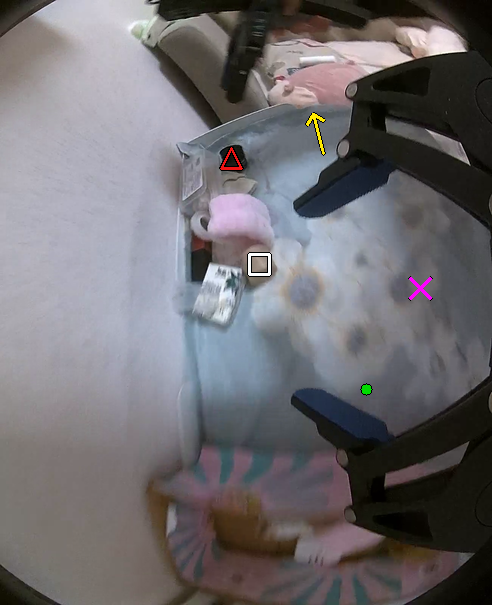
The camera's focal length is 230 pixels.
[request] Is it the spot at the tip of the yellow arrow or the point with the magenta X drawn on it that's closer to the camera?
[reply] the point with the magenta X drawn on it
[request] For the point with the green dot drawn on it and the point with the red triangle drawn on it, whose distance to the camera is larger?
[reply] the point with the red triangle drawn on it
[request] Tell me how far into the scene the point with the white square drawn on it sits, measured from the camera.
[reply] 25.5 centimeters
